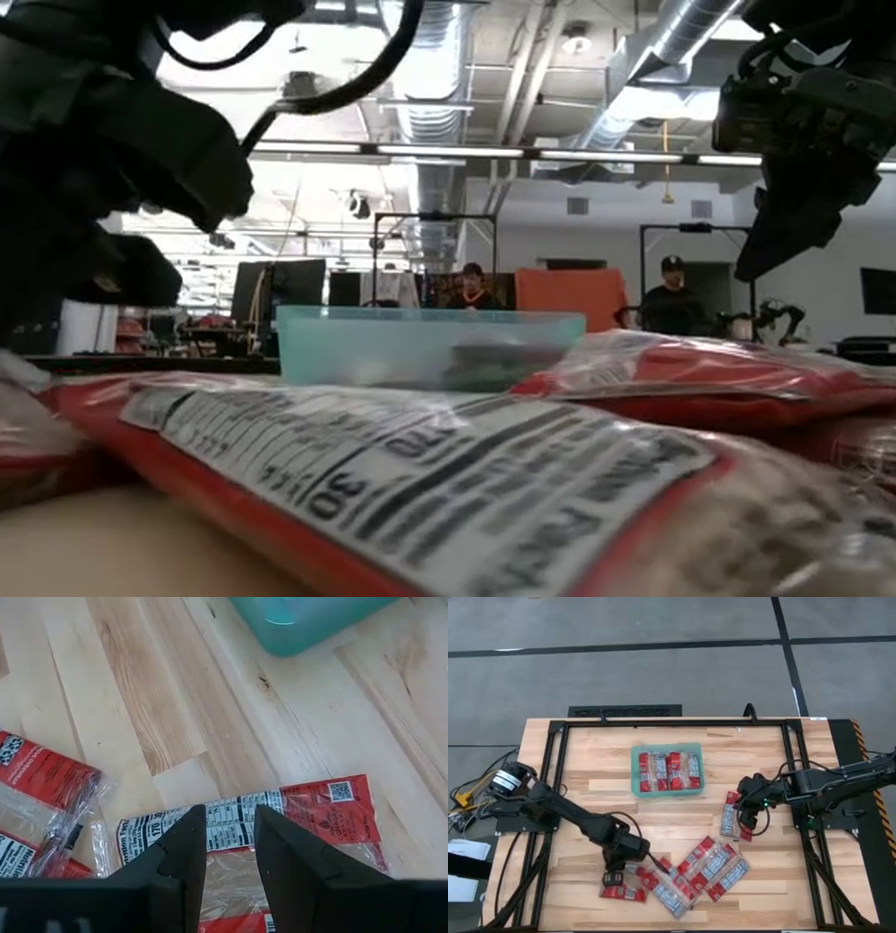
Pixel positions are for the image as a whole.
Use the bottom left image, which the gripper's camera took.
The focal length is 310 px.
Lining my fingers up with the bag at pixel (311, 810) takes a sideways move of 5.0 centimeters to the right.
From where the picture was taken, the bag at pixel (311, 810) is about 17.3 centimeters away.
